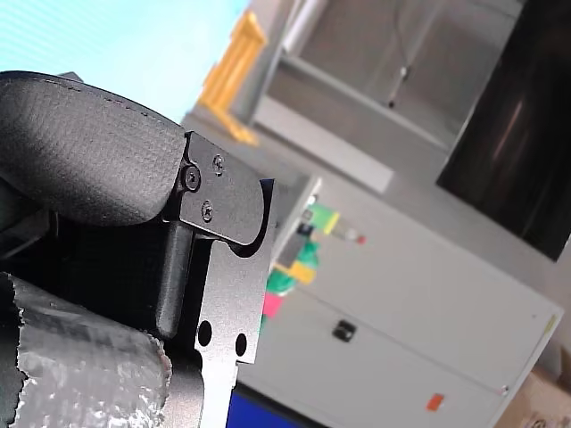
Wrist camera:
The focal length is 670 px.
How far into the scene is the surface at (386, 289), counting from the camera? In this image, the depth of the surface at (386, 289) is roughly 1.82 m.
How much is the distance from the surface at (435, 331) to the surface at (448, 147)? In the real scene, the surface at (435, 331) and the surface at (448, 147) are separated by 0.54 m, point to point.
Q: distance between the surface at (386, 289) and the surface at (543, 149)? The distance separating the surface at (386, 289) and the surface at (543, 149) is roughly 0.62 m.
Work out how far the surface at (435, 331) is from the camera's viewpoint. The image puts the surface at (435, 331) at a depth of 1.81 m.
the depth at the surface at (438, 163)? Measured from the camera, the surface at (438, 163) is 1.85 m away.
